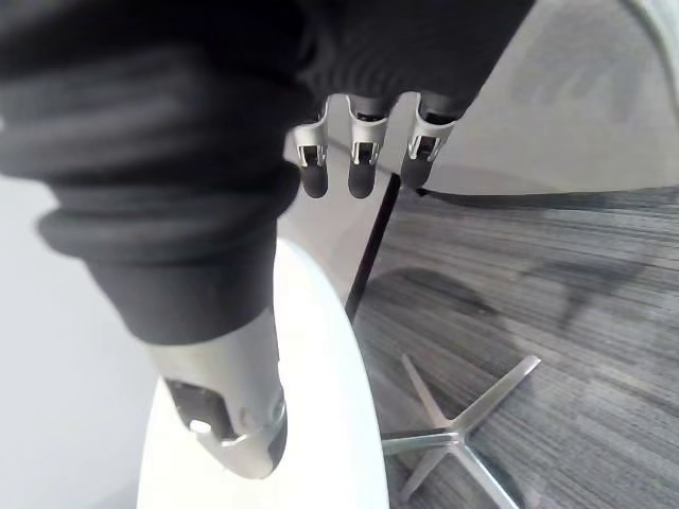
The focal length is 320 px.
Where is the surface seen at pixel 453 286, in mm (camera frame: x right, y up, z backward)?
(311, -50, -808)

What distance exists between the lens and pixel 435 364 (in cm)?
79.7

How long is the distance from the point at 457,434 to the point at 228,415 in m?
0.74

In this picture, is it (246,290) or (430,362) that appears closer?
(246,290)

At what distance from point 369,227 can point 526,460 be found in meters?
0.71

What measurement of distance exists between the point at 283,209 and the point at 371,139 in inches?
4.35

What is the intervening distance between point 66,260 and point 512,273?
92.3 cm

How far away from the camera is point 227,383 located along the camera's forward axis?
0.226 ft

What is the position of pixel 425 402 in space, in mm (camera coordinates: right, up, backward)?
(230, -328, -771)

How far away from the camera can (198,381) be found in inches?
2.63

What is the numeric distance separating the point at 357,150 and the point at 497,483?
71.6 cm

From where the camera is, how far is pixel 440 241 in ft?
2.86

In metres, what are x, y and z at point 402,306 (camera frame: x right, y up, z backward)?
(0.209, -0.116, -0.926)

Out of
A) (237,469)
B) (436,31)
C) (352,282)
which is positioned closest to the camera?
(436,31)

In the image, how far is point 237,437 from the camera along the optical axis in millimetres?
76

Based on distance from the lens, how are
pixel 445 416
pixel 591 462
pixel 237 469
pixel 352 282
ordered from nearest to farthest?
pixel 237 469 → pixel 591 462 → pixel 445 416 → pixel 352 282

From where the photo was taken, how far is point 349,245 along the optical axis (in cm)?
100.6

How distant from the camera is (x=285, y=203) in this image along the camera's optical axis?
63 millimetres

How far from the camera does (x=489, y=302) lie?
2.383 feet

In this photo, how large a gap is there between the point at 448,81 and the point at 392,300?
91.3 centimetres

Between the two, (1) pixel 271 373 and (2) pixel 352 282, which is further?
(2) pixel 352 282

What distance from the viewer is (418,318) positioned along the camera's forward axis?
0.87 m
